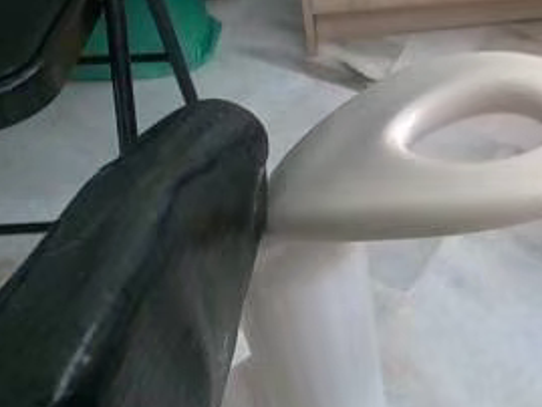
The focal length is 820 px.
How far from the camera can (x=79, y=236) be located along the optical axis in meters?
0.07

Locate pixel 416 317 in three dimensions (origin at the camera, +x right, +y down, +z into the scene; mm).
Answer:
(169, 131, 950)

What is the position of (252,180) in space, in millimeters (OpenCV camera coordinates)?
(-2, -3, 91)

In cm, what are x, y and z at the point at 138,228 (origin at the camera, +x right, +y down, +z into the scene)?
(-1.0, 0.2, 6.8)

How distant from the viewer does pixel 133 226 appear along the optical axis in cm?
6.8

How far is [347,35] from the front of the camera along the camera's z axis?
131.1cm

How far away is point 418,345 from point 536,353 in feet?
0.44

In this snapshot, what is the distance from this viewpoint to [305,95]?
1.25 meters

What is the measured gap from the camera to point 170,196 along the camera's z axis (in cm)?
7.4

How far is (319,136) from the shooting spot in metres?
0.11

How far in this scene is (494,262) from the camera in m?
0.98

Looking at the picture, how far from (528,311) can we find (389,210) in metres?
0.89

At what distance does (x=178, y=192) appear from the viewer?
76 millimetres

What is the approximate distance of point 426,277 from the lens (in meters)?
0.99
